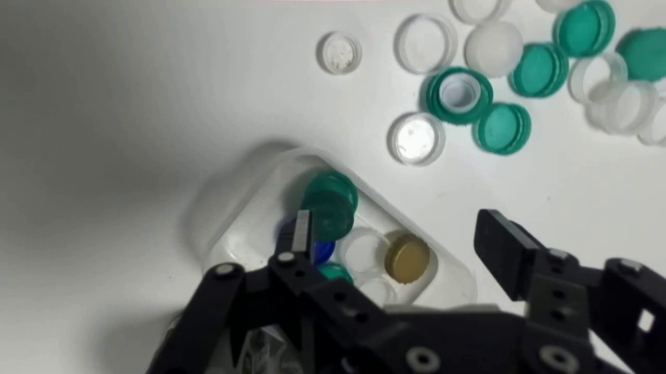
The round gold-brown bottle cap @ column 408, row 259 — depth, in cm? approx. 28.4 cm
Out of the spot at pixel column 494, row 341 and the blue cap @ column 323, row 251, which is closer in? the spot at pixel column 494, row 341
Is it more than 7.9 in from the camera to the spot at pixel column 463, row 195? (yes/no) yes
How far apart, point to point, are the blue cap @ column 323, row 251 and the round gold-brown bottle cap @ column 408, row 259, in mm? approx. 69 mm
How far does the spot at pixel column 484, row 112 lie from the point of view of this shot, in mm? approx. 252 mm
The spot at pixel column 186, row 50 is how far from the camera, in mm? approx. 232 mm
